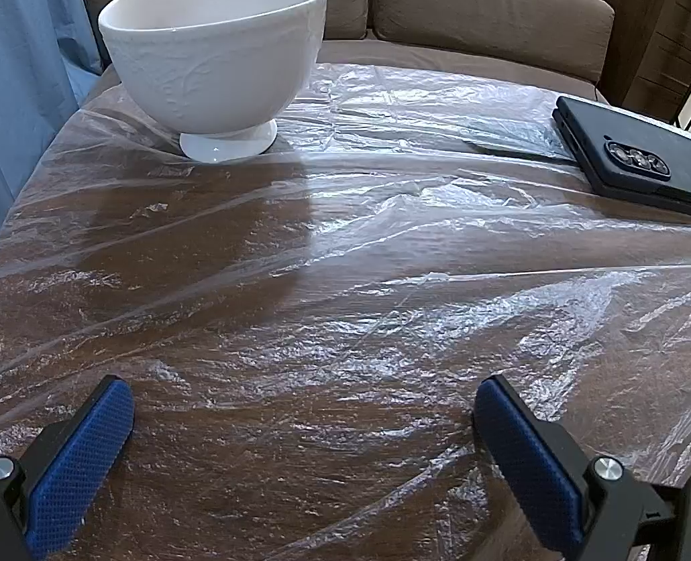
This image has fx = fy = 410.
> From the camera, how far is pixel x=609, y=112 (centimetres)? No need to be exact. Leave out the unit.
20
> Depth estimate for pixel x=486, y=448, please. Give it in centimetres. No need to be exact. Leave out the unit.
11
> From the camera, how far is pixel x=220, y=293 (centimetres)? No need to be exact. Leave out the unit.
13
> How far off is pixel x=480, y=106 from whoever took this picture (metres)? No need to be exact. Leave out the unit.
0.20
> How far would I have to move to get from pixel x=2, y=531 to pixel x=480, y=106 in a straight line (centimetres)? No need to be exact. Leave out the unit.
25
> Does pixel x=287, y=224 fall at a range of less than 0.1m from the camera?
Nope.
